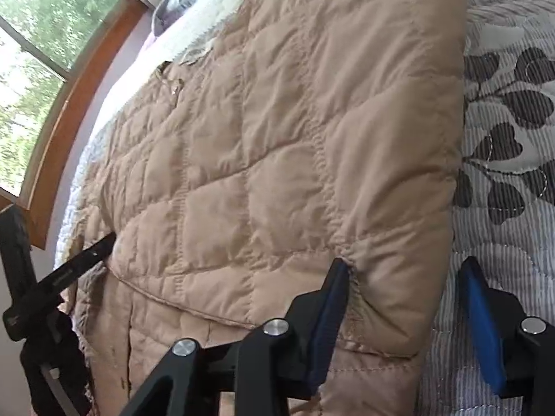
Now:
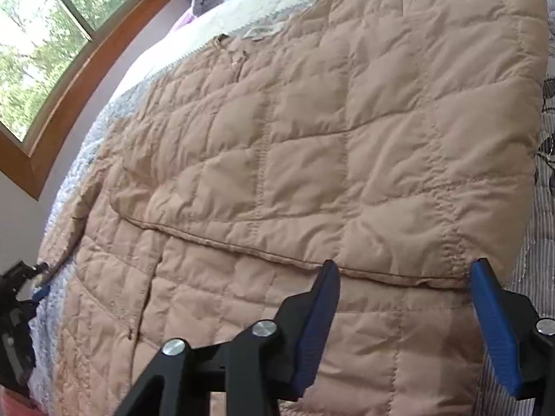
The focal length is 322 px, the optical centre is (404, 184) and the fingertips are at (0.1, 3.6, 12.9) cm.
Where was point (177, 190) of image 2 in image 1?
[125, 245]
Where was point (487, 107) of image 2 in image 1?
[371, 132]
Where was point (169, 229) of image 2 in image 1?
[128, 283]
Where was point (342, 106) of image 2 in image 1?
[239, 139]
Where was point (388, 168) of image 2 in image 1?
[285, 218]
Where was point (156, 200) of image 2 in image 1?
[115, 255]
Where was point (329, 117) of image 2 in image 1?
[229, 155]
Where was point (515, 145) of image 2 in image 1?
[408, 182]
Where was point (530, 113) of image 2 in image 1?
[429, 127]
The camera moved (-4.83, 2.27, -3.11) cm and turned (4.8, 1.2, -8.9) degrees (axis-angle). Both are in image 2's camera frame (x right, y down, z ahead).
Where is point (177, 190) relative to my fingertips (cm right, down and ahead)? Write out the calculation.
In image 1: (125, 245)
Lens distortion: too large to triangulate
Depth by eye: about 21.2 cm
Right of the camera: about -18.2 cm
Down from the camera: about 0.5 cm
Offset = (right, down, depth) - fingertips = (-18.2, 0.5, 21.2) - (0.1, 3.6, 12.9) = (-18.3, -3.1, 8.3) cm
Between the fingers? no
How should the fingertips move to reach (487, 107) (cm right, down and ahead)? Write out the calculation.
In image 1: (371, 132)
Lens distortion: small
With the camera's turn undone = (371, 132) rotated by (-4.8, -1.2, 8.9) degrees = (371, 154)
Shift in x = 371 - 487 = -116 px
Pixels from centre = 371 - 404 = -33 px
Depth = (focal length * move right - pixels from centre * move ahead) / shift = (322 * (-4.83) - (-33) * (-3.11)) / (-116) = (-1555.26 - 102.63) / (-116) = -1657.89 / (-116) = 14.3 cm
Right of the camera: about 3.9 cm
Down from the camera: about -3.6 cm
Offset = (right, down, depth) - fingertips = (3.9, -3.6, 14.3) - (0.1, 3.6, 12.9) = (3.8, -7.2, 1.4) cm
Between the fingers? no
